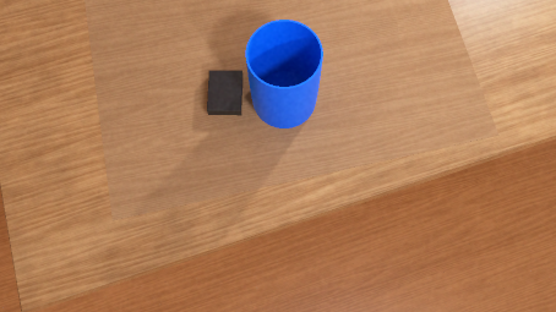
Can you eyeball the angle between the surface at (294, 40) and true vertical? 0 degrees
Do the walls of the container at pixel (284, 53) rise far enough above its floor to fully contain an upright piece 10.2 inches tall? no
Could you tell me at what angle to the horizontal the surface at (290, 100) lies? 90 degrees
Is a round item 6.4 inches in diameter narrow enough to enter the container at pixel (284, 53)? no
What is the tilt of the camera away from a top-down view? 18 degrees
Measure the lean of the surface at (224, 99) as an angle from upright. 90 degrees
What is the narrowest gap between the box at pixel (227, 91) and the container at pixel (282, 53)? 0.6 inches
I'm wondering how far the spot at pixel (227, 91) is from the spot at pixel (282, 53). 3.9 inches
